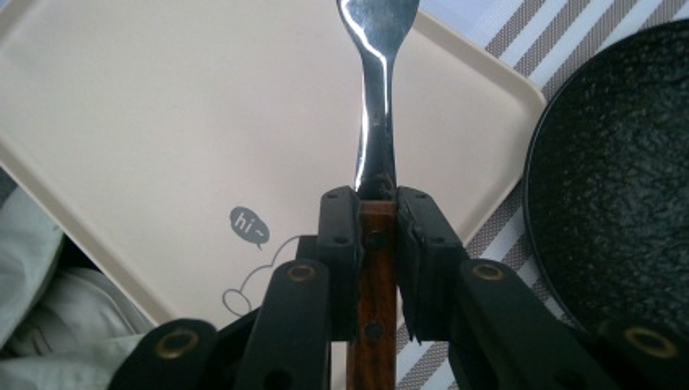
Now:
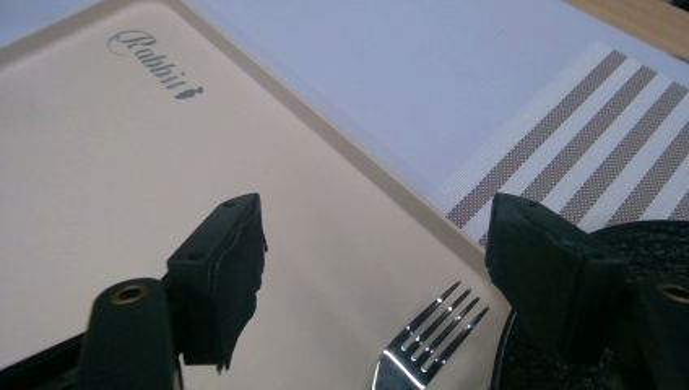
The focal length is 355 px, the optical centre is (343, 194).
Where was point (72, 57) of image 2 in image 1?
out of view
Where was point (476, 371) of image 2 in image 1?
[515, 168]
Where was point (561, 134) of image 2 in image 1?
out of view
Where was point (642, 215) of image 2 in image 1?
[672, 16]
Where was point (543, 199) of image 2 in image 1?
[578, 15]
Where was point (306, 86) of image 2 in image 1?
out of view
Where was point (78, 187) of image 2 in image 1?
[175, 78]
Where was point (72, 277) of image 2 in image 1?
[198, 146]
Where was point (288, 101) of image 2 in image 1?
out of view
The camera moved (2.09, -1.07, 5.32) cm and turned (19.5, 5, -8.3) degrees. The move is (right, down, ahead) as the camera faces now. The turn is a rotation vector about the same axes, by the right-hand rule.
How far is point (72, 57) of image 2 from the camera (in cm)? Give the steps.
Same point in image 1: out of view, so can't triangulate
Depth by eye ≈ 27.2 cm
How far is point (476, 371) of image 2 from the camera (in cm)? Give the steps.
Same point in image 1: (515, 168)
Lens distortion: small
With the camera's turn undone = (515, 168) rotated by (-19.5, -5, 8.3) degrees = (478, 313)
Shift in y = 313 − 371 = -58 px
Pixels from centre = 313 − 194 = 119 px
Depth = (focal length × move down − pixels from centre × move ahead) ÷ shift = (355 × (-1.07) − 119 × 5.32) ÷ (-58) = (-379.85 − 633.08) ÷ (-58) = -1012.93 ÷ (-58) = 17.5 cm
